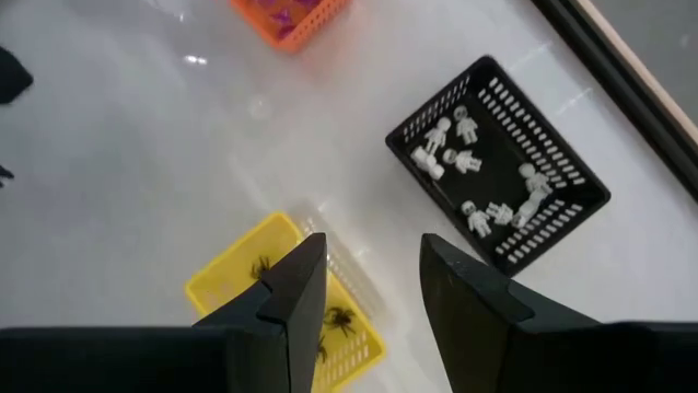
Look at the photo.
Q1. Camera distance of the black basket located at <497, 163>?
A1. 33.8 centimetres.

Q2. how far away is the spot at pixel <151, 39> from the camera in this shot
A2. 37.4 centimetres.

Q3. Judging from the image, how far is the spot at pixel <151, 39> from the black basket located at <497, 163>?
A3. 37.7 centimetres.

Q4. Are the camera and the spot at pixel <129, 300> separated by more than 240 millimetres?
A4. Yes.

